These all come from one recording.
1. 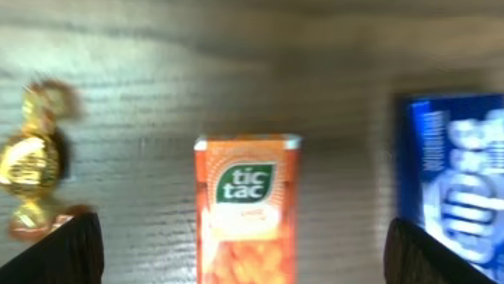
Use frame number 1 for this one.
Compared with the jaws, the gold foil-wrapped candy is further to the left in the image.
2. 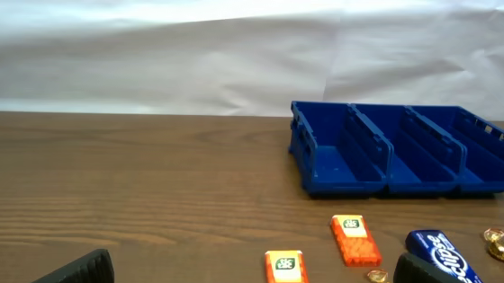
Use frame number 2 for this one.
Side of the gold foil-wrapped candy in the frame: right.
